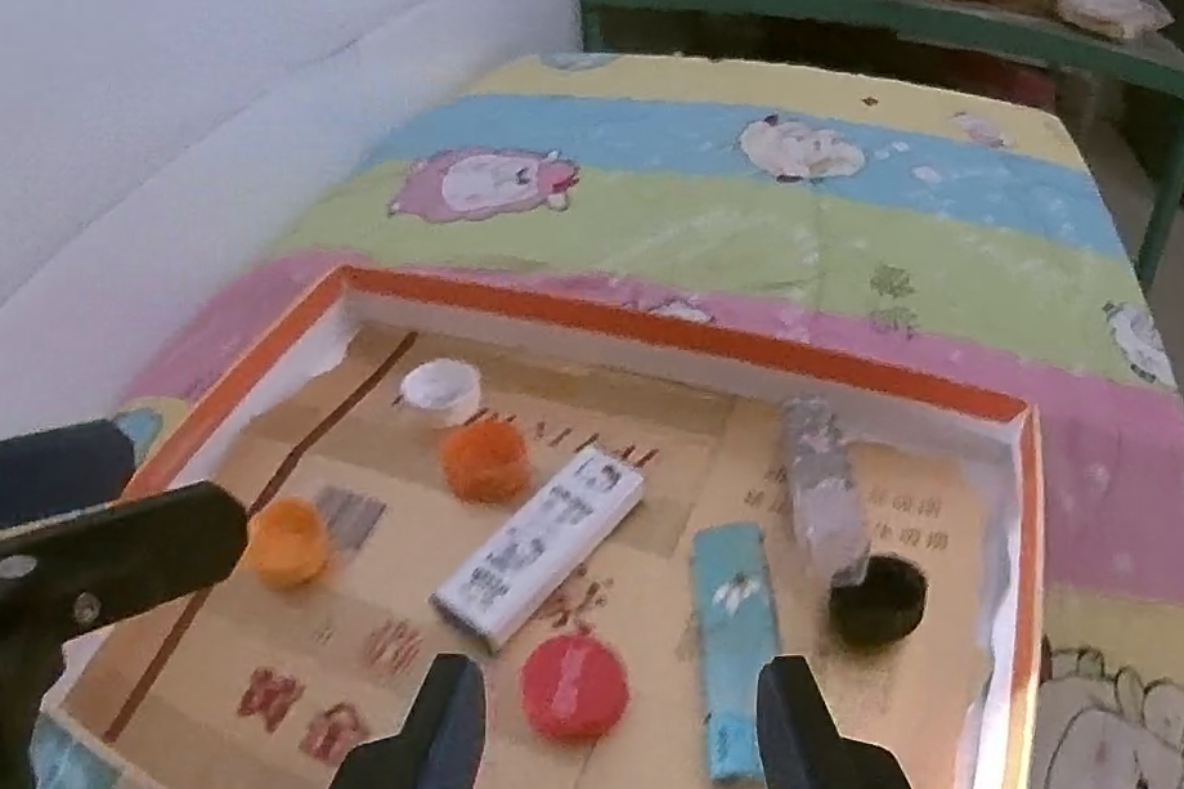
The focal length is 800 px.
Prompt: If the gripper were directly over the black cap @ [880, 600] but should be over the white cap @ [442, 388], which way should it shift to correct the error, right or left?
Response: Left

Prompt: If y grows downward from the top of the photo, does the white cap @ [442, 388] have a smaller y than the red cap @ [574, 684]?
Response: Yes

